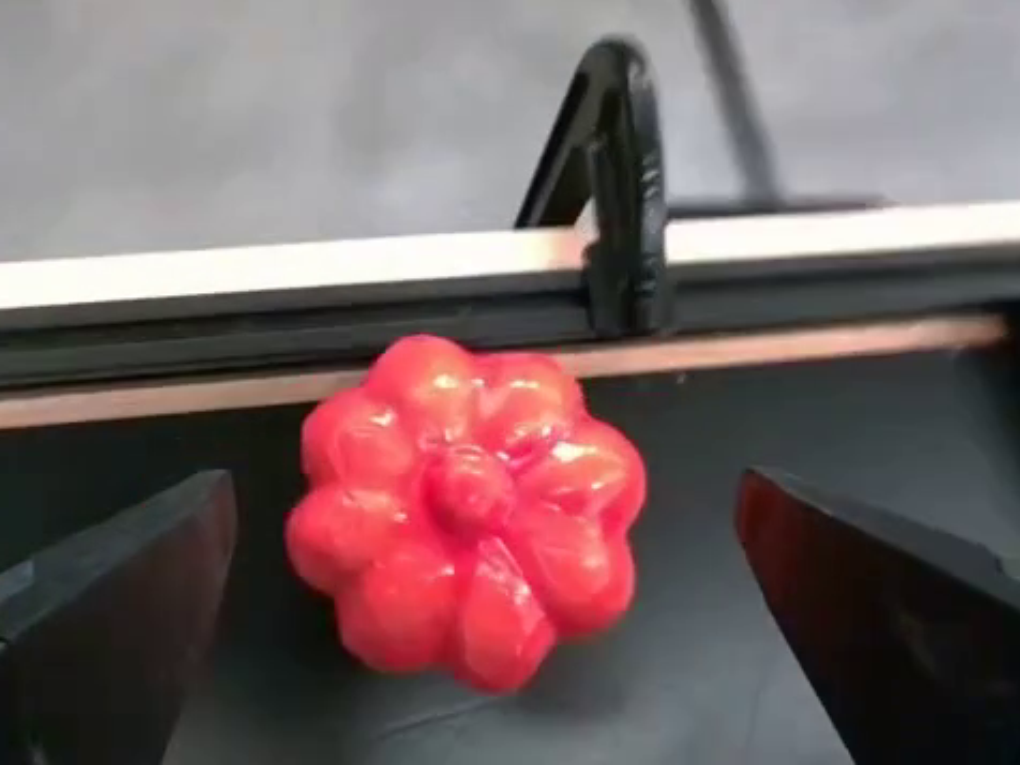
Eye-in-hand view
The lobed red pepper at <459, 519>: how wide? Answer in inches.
2.7
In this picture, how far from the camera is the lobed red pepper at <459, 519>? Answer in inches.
5.6
